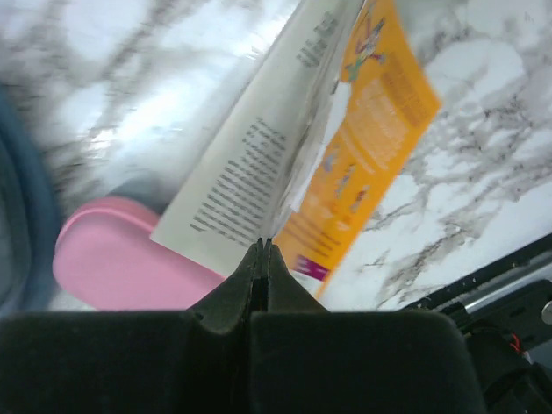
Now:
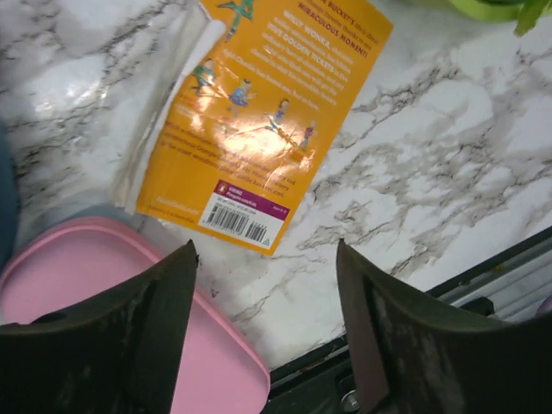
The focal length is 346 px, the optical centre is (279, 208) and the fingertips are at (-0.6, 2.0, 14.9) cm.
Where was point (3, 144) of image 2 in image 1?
[39, 166]
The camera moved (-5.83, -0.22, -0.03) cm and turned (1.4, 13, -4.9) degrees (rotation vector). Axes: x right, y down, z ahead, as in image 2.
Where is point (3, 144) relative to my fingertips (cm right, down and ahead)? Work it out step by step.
Match in image 1: (39, 166)
Lens distortion: small
Without the rotation = (39, 166) rotated by (-1.4, -13, 4.9) degrees = (-95, 138)
Parallax in x = -95 - 3 = -98 px
Pixels from centre = -95 - 279 = -374 px
Depth = (focal length · move right - pixels from centre · move ahead) / parallax = (346 · (-5.83) - (-374) · (-0.03)) / (-98) = (-2017.18 - 11.22) / (-98) = -2028.4 / (-98) = 20.7 cm
Right of the camera ≈ -16.8 cm
Down from the camera ≈ -3.9 cm
From the fingertips = (right, down, depth) - fingertips = (-16.8, -3.9, 20.7) - (-0.6, 2.0, 14.9) = (-16.2, -5.9, 5.8) cm
Between the fingers? no
